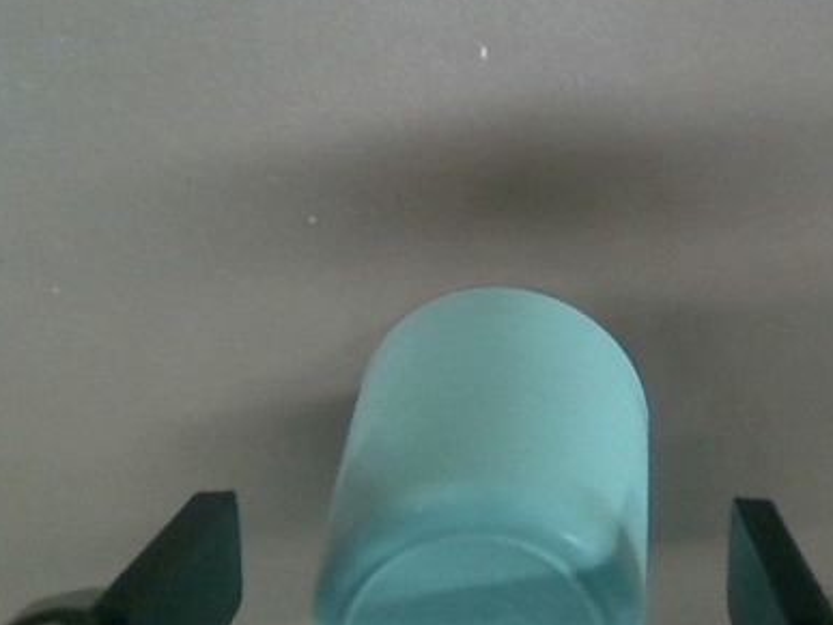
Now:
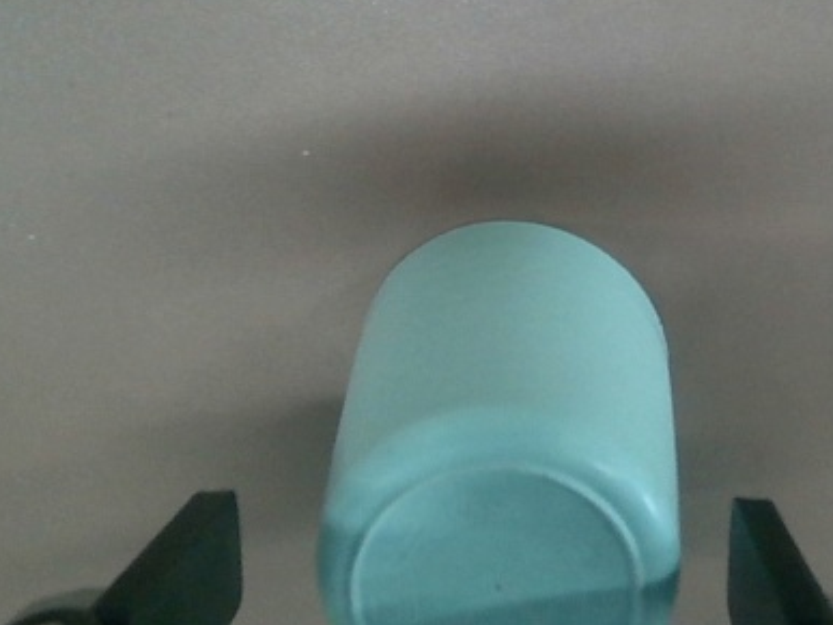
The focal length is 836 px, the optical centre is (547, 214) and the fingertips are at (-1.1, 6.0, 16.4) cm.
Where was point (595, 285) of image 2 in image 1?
[574, 356]
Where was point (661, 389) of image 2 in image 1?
[637, 447]
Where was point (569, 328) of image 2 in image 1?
[549, 401]
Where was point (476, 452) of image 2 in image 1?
[457, 524]
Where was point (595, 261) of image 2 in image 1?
[577, 329]
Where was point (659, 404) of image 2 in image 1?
[633, 463]
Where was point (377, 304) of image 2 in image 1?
[378, 360]
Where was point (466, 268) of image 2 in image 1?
[458, 335]
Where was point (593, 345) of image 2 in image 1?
[570, 417]
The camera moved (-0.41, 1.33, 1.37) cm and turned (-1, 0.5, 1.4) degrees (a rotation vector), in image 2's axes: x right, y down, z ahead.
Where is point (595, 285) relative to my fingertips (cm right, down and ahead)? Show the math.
Match in image 1: (574, 356)
Lens distortion: small
With the camera's turn undone = (574, 356) rotated by (1, -0.5, -1.4) degrees = (570, 340)
Parallax in y = 340 - 285 = 55 px
Pixels from centre = 340 - 214 = 126 px
Depth = (focal length * move down - pixels from centre * move ahead) / parallax = (836 * 1.33 - 126 * 1.37) / 55 = (1111.88 - 172.62) / 55 = 939.26 / 55 = 17.1 cm
Right of the camera = (x - centre x) * depth / focal length = (595 - 547) * 17.1 / 836 = 1.0 cm
Down from the camera = (y - centre y) * depth / focal length = (285 - 214) * 17.1 / 836 = 1.5 cm
Offset = (right, down, depth) - fingertips = (1.0, 1.5, 17.1) - (-1.1, 6.0, 16.4) = (2.1, -4.5, 0.7) cm
If I closed now, would that point be between the fingertips? no
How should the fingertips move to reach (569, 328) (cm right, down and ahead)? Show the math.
Match in image 1: (549, 401)
Lens distortion: small
With the camera's turn undone = (549, 401) rotated by (1, -0.5, -1.4) degrees = (546, 386)
Parallax in y = 386 - 328 = 58 px
Pixels from centre = 386 - 214 = 172 px
Depth = (focal length * move down - pixels from centre * move ahead) / parallax = (836 * 1.33 - 172 * 1.37) / 58 = (1111.88 - 235.64) / 58 = 876.24 / 58 = 15.1 cm
Right of the camera = (x - centre x) * depth / focal length = (569 - 547) * 15.1 / 836 = 0.4 cm
Down from the camera = (y - centre y) * depth / focal length = (328 - 214) * 15.1 / 836 = 2.1 cm
Offset = (right, down, depth) - fingertips = (0.4, 2.1, 15.1) - (-1.1, 6.0, 16.4) = (1.5, -3.9, -1.3) cm
If I closed now, would that point be between the fingertips? no
